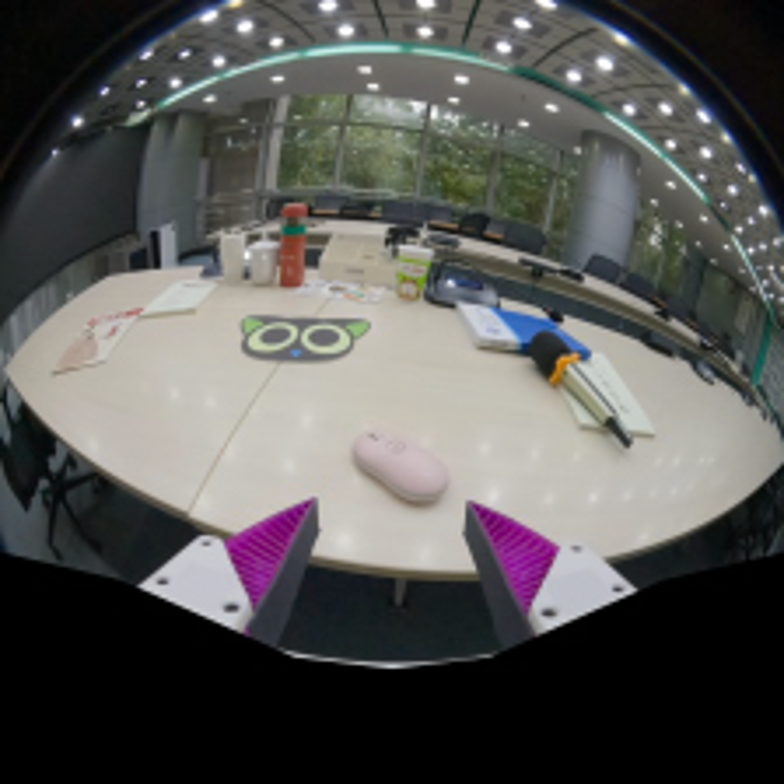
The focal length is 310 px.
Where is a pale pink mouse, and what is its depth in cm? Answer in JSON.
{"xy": [400, 467], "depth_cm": 28.1}
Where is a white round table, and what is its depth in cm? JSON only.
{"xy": [211, 414], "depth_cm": 33.3}
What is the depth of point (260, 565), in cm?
9.3
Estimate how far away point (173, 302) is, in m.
0.58
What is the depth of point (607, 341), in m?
0.81
